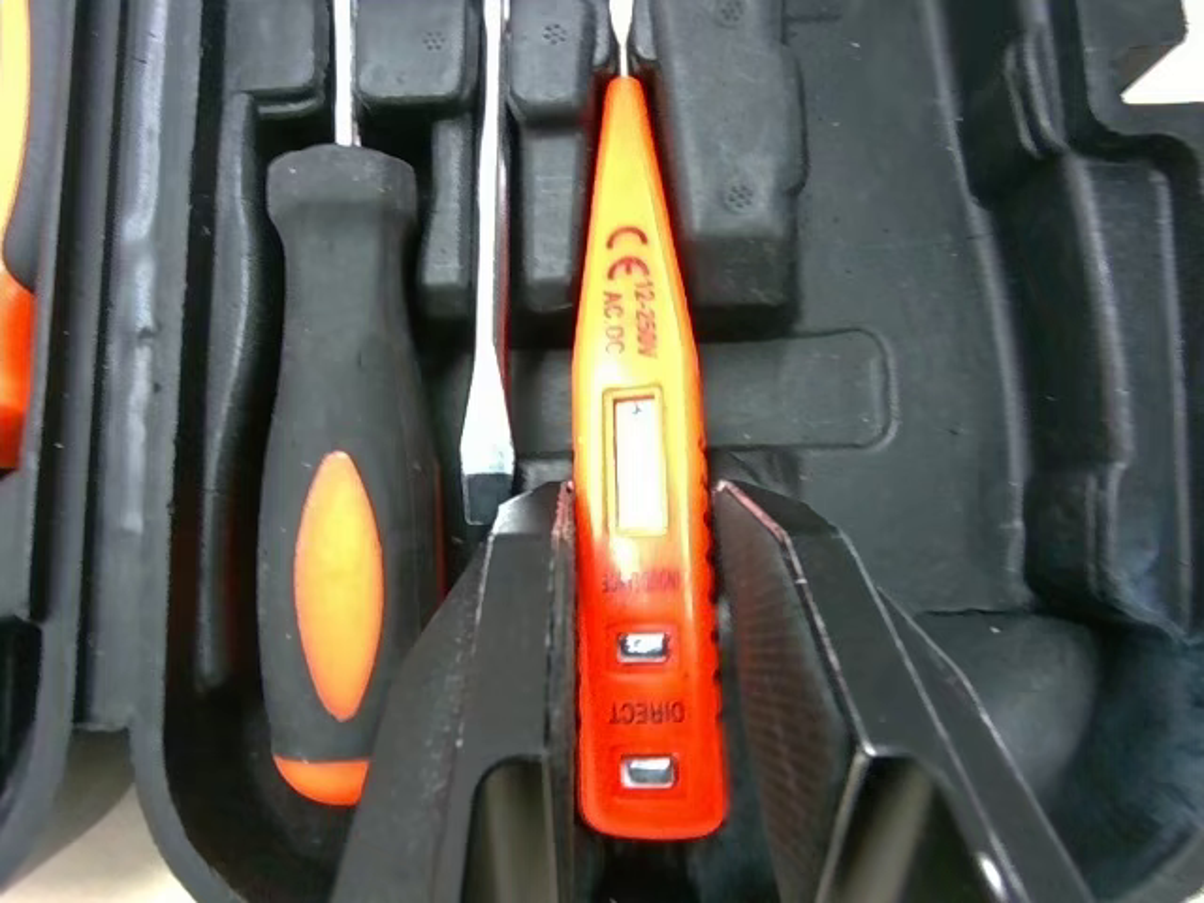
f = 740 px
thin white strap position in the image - can't see any thin white strap
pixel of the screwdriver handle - (339, 563)
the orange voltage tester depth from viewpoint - 0.097 meters
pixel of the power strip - not visible
